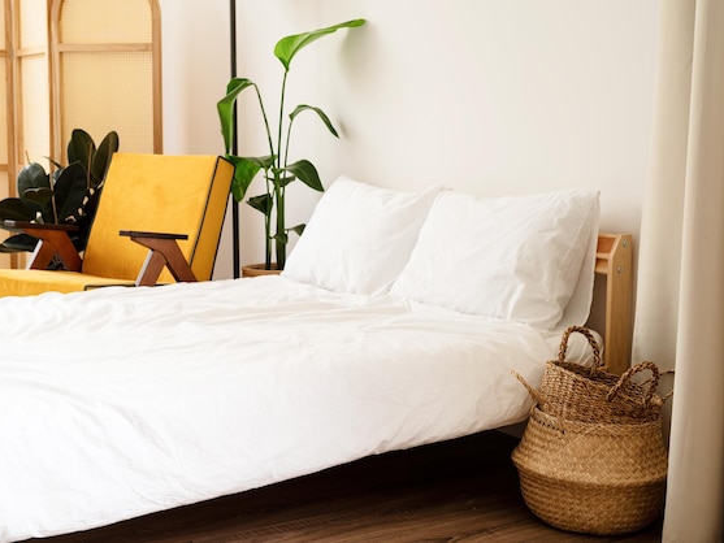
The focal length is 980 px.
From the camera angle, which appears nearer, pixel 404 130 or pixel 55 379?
pixel 55 379

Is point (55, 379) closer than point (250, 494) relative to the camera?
Yes

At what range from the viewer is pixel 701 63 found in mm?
1928

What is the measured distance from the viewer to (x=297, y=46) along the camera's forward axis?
398 centimetres

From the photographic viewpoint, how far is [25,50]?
554 cm

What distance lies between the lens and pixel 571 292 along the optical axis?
2.76 m

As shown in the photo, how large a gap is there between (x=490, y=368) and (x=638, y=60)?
1020mm

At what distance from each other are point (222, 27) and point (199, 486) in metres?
3.53

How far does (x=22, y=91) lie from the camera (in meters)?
5.62

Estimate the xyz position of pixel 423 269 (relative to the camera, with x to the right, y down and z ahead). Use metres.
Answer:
(0.19, -0.01, 3.02)

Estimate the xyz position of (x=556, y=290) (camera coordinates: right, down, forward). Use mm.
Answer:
(540, 52, 2715)

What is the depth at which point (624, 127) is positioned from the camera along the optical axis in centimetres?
282

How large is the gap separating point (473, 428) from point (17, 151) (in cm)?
416

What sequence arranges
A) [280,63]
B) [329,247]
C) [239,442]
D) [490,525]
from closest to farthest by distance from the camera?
[239,442]
[490,525]
[329,247]
[280,63]

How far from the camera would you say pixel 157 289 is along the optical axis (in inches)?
131

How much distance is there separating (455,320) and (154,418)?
105cm

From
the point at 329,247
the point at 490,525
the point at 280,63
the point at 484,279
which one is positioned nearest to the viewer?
the point at 490,525

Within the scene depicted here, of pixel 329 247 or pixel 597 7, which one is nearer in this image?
pixel 597 7

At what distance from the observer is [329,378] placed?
2160mm

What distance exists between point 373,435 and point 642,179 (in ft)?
3.75

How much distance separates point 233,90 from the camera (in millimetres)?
4190

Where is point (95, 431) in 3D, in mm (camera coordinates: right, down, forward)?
(-505, 304, 1847)

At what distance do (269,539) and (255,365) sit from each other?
43cm
